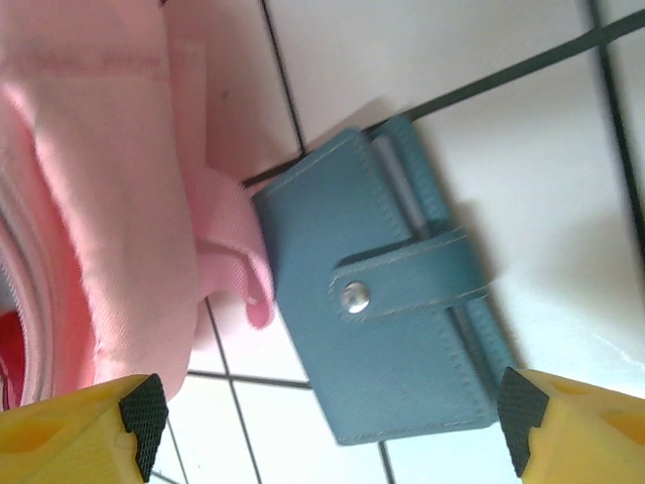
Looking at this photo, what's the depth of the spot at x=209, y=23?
0.177 m.
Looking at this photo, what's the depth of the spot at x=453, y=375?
0.126 m.
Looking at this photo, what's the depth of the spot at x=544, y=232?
0.111 m.
